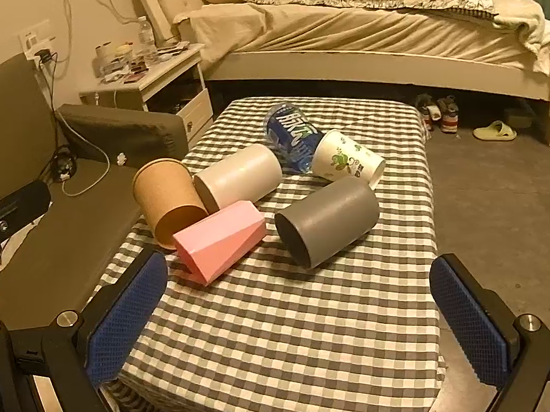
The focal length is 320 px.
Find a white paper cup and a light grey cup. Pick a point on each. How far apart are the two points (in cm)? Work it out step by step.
White paper cup: at (338, 156), depth ≈ 40.2 cm
Light grey cup: at (318, 225), depth ≈ 30.6 cm
Offset in the image plane ≈ 7.6 cm
Depth offset = 40.2 - 30.6 = 9.6 cm
Distance = sqrt(offset in the image plane^2 + depth offset^2) = sqrt(7.6^2 + 9.6^2) = 12.2 cm
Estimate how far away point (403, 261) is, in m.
0.327
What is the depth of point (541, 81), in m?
1.087
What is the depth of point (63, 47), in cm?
95.2
